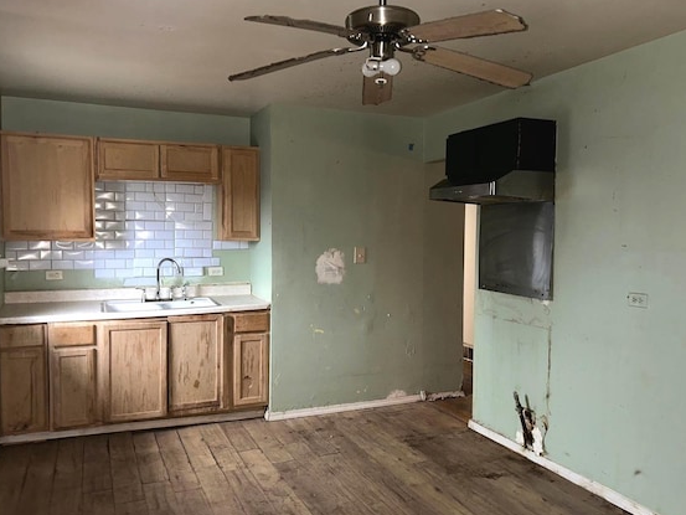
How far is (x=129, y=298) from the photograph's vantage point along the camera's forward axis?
15.4 ft

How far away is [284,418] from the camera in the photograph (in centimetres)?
455

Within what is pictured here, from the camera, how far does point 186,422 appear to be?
174 inches

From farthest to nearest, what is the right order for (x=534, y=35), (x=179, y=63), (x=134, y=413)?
(x=134, y=413) > (x=179, y=63) > (x=534, y=35)

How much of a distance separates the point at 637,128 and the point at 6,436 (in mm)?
4149

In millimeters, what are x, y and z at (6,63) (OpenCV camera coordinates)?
(-1900, -1095, 3511)

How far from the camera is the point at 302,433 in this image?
4241 millimetres

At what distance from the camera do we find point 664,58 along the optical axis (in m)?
2.85

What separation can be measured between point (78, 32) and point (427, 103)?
2326mm

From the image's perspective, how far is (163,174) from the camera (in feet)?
14.5

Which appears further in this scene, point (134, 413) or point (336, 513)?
point (134, 413)

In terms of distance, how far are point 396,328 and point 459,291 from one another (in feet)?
2.19

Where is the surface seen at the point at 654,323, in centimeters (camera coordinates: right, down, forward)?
(152, 32, 290)

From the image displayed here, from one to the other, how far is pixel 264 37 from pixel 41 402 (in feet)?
9.05

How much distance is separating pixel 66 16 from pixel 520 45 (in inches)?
82.7

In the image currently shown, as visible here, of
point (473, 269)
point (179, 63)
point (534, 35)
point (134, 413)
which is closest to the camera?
point (534, 35)

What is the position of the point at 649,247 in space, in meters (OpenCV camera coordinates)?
(1.50, -0.05, 2.93)

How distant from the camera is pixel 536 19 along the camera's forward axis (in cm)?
261

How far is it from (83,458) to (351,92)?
2.88 m

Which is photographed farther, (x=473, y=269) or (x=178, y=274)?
(x=473, y=269)

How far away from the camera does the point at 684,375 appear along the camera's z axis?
2758 millimetres

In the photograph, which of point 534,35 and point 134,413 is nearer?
point 534,35

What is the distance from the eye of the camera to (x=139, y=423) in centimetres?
430
